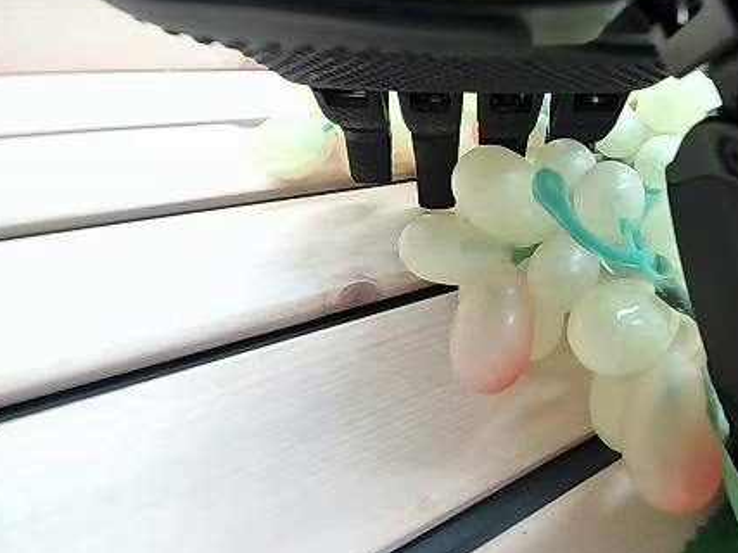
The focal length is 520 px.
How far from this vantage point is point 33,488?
0.107 m

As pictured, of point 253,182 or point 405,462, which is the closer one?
point 405,462

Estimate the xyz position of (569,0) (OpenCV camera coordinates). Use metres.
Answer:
(0.021, -0.029, 0.051)

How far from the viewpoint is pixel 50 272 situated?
0.509 feet

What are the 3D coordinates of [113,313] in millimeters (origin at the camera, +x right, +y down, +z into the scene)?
(-61, 9, 143)

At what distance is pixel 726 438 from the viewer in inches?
3.37

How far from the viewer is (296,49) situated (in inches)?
2.85

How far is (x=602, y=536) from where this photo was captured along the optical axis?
0.101 m

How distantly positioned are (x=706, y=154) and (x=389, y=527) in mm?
85

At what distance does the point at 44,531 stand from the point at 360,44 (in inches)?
3.75

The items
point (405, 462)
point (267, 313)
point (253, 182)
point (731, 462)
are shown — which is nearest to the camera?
point (731, 462)

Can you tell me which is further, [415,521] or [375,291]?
[375,291]

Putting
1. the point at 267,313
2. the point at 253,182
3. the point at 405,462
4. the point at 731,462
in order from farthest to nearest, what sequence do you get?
the point at 253,182, the point at 267,313, the point at 405,462, the point at 731,462

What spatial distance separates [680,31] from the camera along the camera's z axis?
0.054 meters

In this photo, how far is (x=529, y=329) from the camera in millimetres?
117

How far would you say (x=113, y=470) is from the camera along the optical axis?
110 millimetres

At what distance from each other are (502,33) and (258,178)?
15.4cm

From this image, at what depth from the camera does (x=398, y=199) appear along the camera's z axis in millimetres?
193

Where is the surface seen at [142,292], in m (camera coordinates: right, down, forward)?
(-0.057, 0.004, 0.148)

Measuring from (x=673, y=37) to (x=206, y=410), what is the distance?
4.33 inches

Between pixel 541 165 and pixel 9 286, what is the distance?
0.137m

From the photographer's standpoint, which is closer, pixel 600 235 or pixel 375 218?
pixel 600 235

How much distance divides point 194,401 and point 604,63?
0.104 metres
